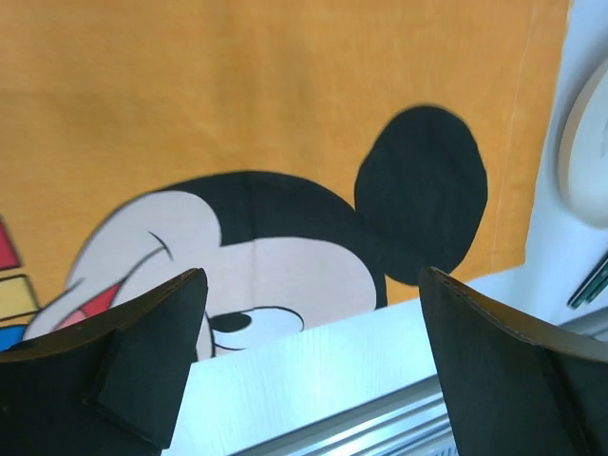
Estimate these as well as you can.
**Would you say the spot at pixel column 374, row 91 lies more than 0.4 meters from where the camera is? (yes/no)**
no

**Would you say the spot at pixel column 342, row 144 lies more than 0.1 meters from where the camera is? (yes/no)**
yes

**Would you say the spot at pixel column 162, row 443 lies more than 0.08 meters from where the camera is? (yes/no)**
yes

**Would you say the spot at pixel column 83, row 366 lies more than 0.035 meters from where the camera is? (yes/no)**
yes

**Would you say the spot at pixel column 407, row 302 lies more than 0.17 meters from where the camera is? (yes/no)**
yes

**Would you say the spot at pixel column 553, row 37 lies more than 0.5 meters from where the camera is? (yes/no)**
no

